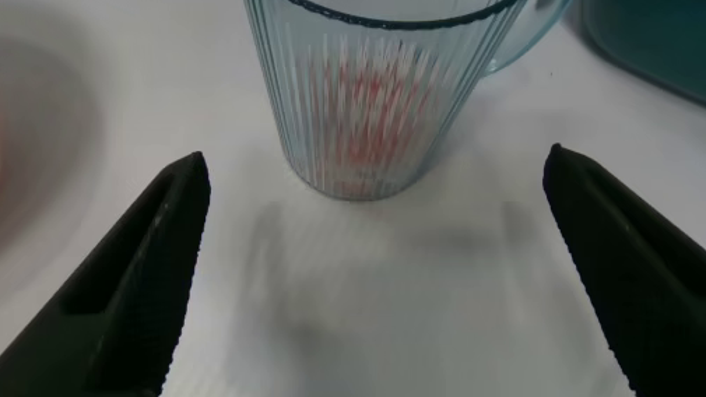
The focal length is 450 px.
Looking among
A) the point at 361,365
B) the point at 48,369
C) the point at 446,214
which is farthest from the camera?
the point at 446,214

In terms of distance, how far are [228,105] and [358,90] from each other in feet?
0.37

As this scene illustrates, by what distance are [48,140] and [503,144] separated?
0.21 metres

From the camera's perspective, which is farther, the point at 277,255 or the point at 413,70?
the point at 277,255

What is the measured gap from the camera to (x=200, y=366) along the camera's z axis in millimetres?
164

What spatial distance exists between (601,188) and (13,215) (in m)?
0.21

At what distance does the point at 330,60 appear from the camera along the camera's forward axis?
0.11 meters

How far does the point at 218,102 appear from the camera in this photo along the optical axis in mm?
214

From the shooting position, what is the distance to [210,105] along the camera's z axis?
0.700 ft

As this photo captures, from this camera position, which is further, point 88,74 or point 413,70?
point 88,74

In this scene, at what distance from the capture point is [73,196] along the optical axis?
0.619ft

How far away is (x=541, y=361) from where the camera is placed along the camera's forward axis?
17.4 centimetres

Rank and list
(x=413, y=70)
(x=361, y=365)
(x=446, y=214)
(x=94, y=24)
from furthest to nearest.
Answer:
(x=94, y=24) > (x=446, y=214) > (x=361, y=365) > (x=413, y=70)

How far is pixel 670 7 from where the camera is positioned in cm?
18.0

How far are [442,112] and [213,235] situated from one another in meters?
0.11

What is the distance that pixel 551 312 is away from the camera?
18.2cm

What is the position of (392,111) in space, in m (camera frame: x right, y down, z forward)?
(0.011, -0.025, 0.130)

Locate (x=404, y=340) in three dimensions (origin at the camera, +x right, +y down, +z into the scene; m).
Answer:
(0.020, 0.054, 0.173)

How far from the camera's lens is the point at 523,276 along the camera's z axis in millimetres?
188

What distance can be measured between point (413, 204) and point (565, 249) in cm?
6.7

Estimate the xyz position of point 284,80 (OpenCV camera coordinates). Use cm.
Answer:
(-2.0, -3.5, 13.1)

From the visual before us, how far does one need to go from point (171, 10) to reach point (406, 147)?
0.17m
